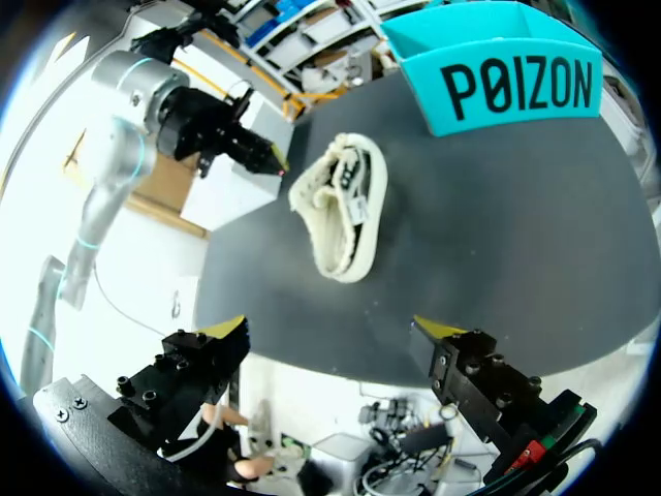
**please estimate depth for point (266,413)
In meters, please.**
About 1.162 meters

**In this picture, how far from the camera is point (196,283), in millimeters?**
About 1036 millimeters

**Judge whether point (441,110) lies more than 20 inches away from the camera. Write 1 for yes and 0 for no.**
0

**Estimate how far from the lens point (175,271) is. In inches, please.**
About 49.0 inches

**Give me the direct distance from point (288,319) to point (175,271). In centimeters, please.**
About 133.2 centimeters

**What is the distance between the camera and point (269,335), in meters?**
About 0.389 meters

